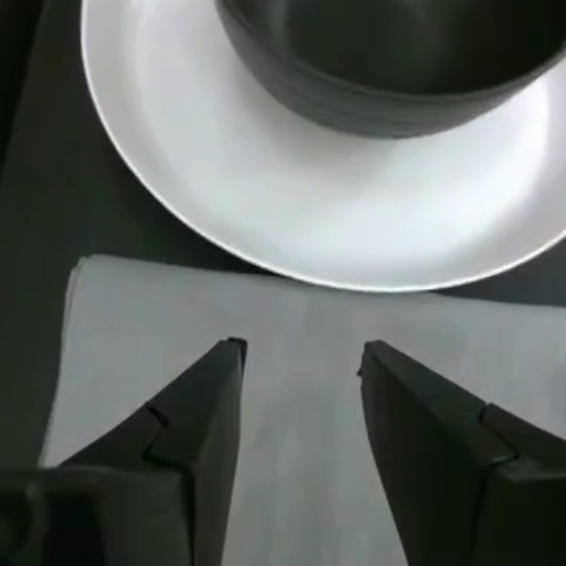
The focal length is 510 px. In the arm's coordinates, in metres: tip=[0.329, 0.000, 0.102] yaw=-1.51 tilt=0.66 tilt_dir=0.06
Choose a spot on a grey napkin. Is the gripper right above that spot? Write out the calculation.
Grey napkin: at (538, 359)
Going straight down, the gripper lands at: (289, 401)
Gap right in the image ≈ 0.109 m
Gap up in the image ≈ 0.018 m
Image right, in the arm's axes = (cos(yaw), sin(yaw)) = (cos(-1.51), sin(-1.51)) = (0.061, -0.998)
Image up, in the arm's axes = (-sin(yaw), cos(yaw)) = (0.998, 0.061)
Move = gap right · image right + gap up · image up = 0.109 · (0.061, -0.998) + 0.018 · (0.998, 0.061) = (0.025, -0.108) m
Target = tip + move = (0.329, 0.000) + (0.025, -0.108) = (0.354, -0.108) m
Length of the move = √(0.025² + (-0.108)²) = 0.111 m
Lined up (within 0.02 m)? 0.111 ≥ 0.02, so no
